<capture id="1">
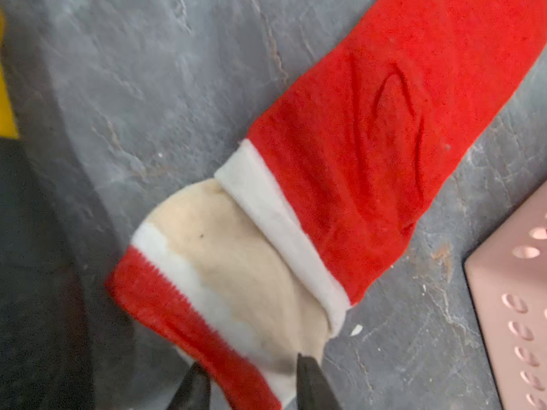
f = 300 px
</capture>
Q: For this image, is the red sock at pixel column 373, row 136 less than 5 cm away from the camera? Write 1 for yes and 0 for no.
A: 0
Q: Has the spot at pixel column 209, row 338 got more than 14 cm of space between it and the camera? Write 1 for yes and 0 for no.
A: 0
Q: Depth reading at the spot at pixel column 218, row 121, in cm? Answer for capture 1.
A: About 9.5 cm.
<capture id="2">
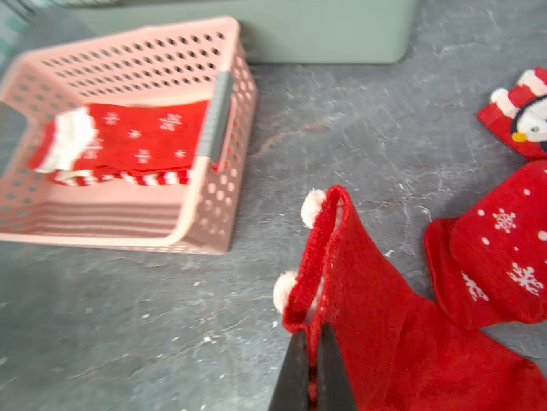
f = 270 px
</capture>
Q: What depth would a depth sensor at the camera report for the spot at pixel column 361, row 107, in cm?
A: About 27.9 cm.
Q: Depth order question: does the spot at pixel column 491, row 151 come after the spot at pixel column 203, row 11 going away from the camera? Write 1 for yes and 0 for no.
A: 0
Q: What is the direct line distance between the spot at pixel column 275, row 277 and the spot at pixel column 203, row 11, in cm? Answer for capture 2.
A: About 26.0 cm.
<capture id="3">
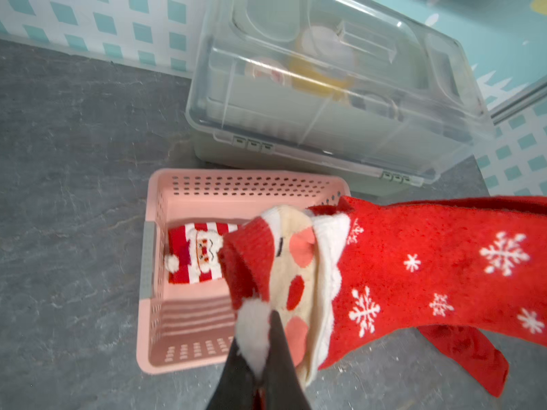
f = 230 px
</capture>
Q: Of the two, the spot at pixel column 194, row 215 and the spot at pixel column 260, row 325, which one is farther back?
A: The spot at pixel column 194, row 215.
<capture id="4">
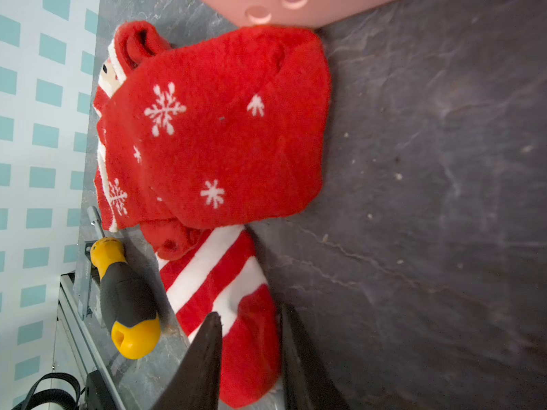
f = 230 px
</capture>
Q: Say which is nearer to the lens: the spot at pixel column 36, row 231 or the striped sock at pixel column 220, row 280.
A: The striped sock at pixel column 220, row 280.
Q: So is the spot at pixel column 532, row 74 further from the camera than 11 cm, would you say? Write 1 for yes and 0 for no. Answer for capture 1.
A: 1
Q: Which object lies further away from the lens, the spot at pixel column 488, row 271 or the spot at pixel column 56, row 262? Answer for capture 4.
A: The spot at pixel column 56, row 262.
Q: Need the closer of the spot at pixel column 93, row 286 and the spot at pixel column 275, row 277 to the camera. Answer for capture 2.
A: The spot at pixel column 275, row 277.
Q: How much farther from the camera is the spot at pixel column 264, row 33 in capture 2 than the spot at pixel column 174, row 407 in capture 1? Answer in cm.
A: 21.6 cm.
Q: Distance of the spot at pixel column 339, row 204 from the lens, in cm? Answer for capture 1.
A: About 10.4 cm.
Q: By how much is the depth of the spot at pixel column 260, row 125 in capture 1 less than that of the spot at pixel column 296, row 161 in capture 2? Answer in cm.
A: 18.9 cm.
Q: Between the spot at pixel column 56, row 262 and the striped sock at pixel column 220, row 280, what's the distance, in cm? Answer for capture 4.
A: About 42.4 cm.
